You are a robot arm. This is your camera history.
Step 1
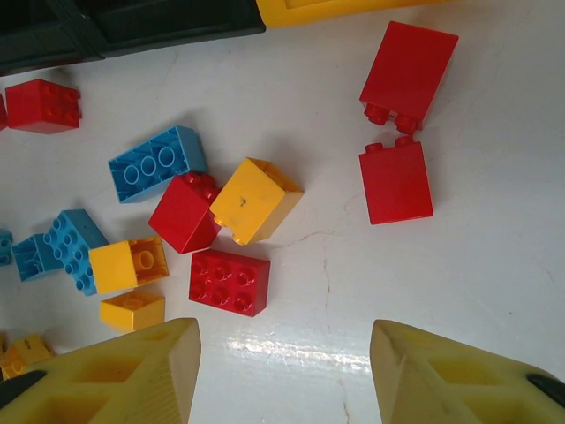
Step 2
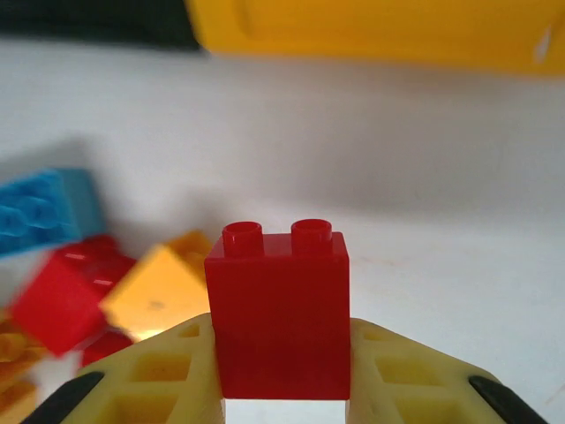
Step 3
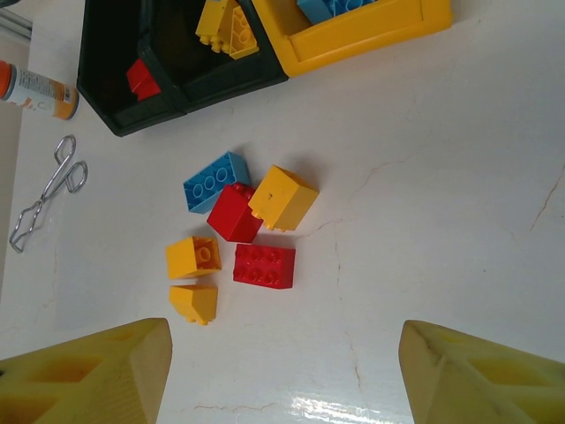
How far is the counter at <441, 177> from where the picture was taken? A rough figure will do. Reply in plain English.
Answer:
From where the picture was taken, the counter at <441, 177> is about 228 mm away.
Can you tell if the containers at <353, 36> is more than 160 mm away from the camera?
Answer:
yes
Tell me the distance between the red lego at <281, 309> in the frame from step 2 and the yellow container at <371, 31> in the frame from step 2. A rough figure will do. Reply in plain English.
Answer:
Taking depth into account, the red lego at <281, 309> in the frame from step 2 and the yellow container at <371, 31> in the frame from step 2 are 86 mm apart.
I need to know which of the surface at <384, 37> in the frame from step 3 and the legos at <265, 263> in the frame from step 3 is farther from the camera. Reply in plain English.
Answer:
Of the surface at <384, 37> in the frame from step 3 and the legos at <265, 263> in the frame from step 3, the more remote from the camera is the legos at <265, 263> in the frame from step 3.
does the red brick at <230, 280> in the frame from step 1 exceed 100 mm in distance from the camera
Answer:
yes
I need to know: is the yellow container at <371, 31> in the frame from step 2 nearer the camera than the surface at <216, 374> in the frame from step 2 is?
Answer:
no
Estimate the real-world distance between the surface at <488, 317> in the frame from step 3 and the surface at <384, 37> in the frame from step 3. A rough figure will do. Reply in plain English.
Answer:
The vector from the surface at <488, 317> in the frame from step 3 to the surface at <384, 37> in the frame from step 3 has a length of 189 mm.
